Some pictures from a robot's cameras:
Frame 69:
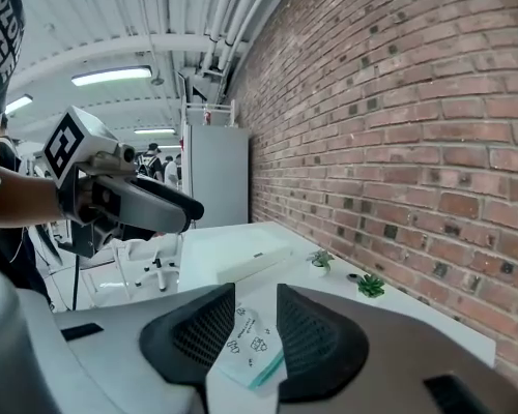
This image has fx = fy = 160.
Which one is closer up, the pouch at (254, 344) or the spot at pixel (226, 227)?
The pouch at (254, 344) is the nearer one.
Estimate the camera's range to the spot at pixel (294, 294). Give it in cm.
It's 9 centimetres away.
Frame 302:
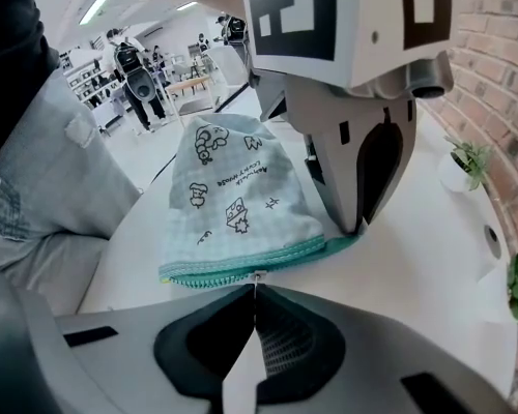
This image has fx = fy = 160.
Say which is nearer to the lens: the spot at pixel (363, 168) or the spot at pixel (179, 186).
Going with the spot at pixel (363, 168).
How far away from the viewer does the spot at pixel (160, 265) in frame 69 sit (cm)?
Its depth is about 148 centimetres.
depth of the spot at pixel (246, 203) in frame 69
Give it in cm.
It's about 147 centimetres away.
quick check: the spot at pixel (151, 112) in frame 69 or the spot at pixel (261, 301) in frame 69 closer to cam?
Looks like the spot at pixel (261, 301) in frame 69.
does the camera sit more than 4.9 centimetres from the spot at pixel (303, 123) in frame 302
Yes.
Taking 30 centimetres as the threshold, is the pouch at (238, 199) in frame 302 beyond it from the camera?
No.
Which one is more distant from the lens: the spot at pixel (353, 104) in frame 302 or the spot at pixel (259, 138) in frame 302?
It's the spot at pixel (259, 138) in frame 302.
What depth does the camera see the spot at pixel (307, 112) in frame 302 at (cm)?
Roughly 7 centimetres from the viewpoint.
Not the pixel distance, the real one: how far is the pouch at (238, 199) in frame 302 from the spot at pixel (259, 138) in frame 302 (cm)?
Approximately 7 centimetres.
